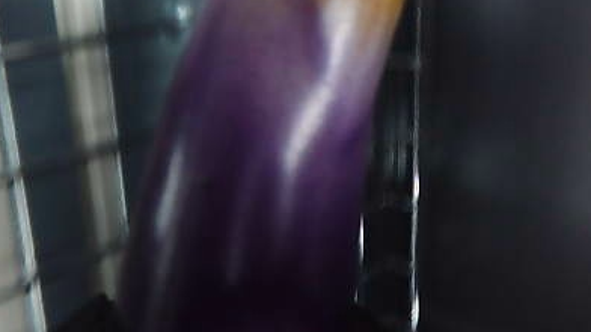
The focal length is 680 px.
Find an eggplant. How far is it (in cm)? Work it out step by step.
Position in the image: (237, 281)
Opposite edges: (157, 136), (365, 165)
Apparent span = √((365 - 157)² + (165 - 136)²) = 210 px
Real span ≈ 3.1 cm
Depth = focal length · real span / apparent span = 680 · 3.1 / 210 = 10.0 cm
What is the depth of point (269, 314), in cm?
9.2
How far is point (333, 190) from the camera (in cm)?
9.6
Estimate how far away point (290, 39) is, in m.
0.094
